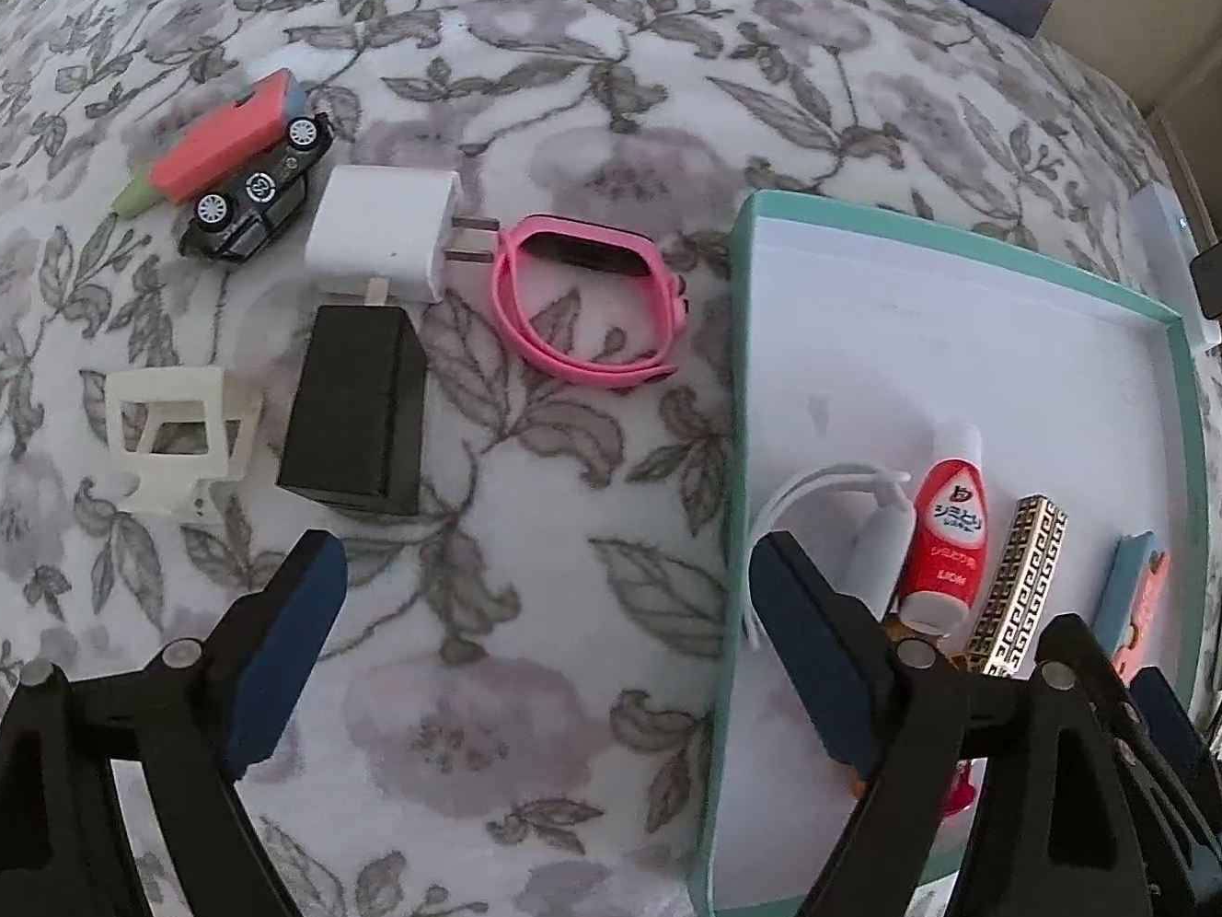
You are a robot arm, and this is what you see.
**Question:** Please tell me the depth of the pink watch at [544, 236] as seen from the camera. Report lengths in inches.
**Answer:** 6.7

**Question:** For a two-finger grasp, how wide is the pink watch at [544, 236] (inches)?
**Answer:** 2.3

